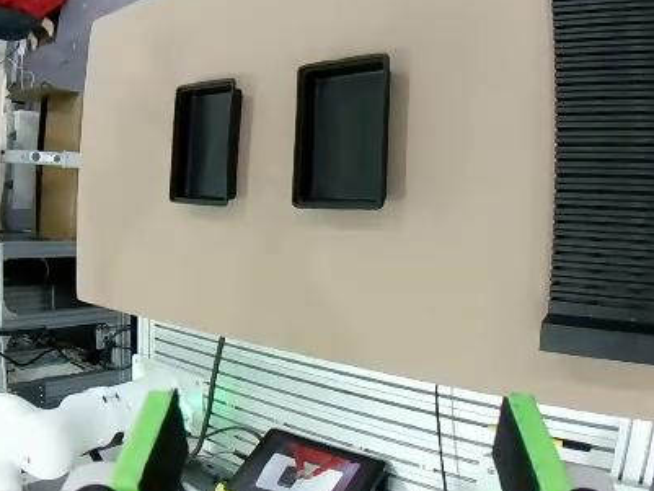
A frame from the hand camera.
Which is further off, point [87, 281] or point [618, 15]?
point [87, 281]
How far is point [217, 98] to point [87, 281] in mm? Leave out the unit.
509
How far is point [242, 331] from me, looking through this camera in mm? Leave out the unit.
866
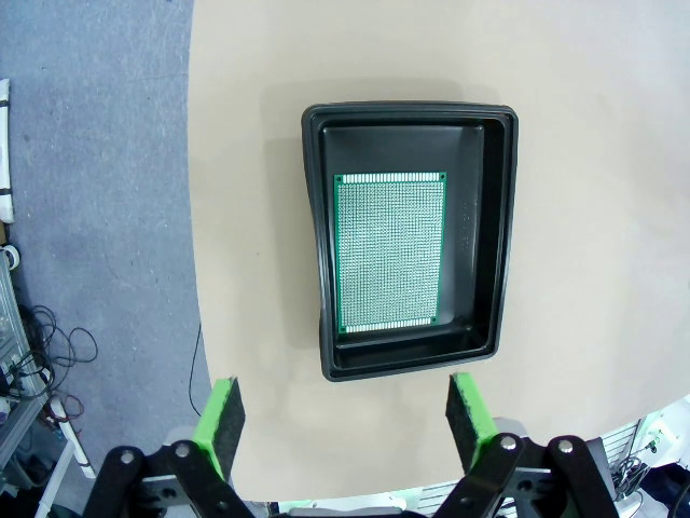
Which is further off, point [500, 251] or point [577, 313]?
point [577, 313]
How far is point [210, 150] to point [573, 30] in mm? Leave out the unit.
301
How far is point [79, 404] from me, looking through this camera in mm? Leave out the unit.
1256
